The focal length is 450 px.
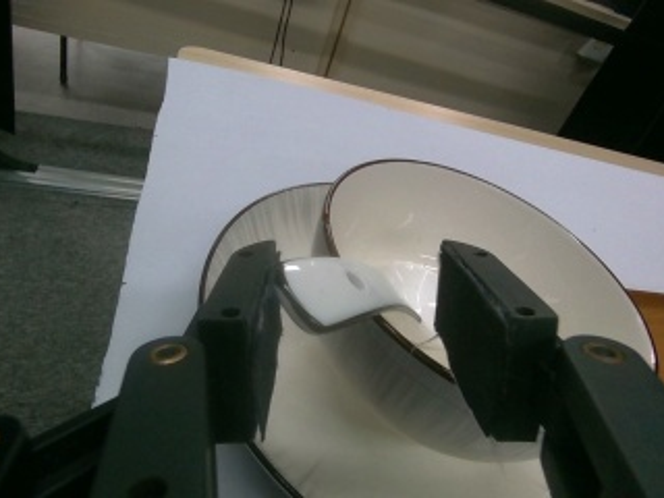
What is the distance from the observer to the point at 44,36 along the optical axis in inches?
63.83

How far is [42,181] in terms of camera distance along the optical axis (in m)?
1.123

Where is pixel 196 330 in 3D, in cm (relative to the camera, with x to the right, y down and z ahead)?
(-2.2, 1.3, 7.3)

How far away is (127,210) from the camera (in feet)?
3.801

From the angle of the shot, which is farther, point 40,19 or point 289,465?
point 40,19

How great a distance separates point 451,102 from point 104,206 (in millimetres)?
1253

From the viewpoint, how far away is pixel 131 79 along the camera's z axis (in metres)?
1.599

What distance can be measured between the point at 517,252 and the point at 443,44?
1535mm

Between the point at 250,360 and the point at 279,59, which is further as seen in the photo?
the point at 279,59

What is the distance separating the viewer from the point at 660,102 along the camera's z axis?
4.377 ft

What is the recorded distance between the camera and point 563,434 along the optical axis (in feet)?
0.216

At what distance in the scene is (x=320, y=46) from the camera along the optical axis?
4.676 feet

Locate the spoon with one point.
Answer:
(333, 291)

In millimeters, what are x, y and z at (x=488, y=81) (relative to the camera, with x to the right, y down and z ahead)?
(576, -616, 1675)

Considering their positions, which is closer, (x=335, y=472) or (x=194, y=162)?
(x=335, y=472)

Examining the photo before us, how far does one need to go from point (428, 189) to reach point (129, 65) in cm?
181.2

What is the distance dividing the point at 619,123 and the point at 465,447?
5.170 feet

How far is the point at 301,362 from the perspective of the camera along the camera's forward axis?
0.174 metres
